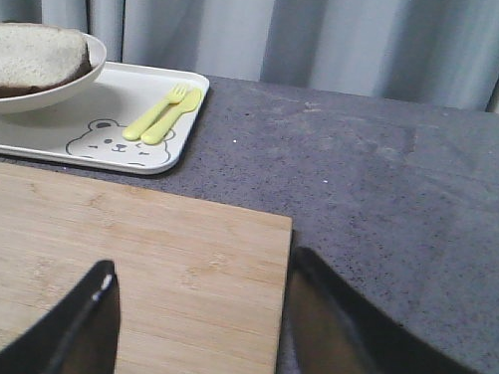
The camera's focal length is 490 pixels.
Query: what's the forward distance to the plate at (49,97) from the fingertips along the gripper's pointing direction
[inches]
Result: 16.3 in
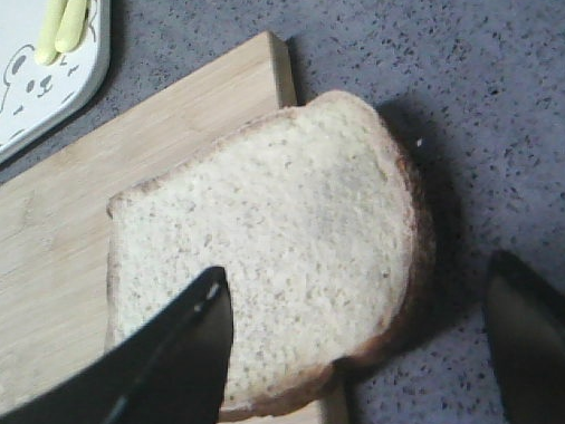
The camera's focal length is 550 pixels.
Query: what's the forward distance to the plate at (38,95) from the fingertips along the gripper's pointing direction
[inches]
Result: 10.9 in
